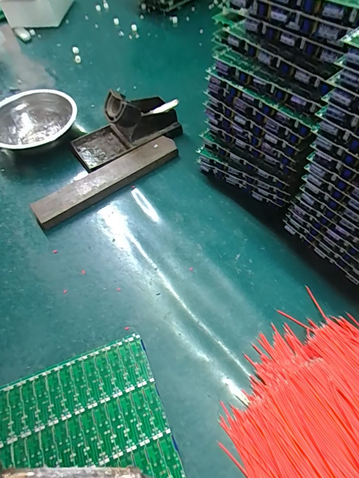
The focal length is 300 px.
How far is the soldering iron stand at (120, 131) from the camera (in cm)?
42.1
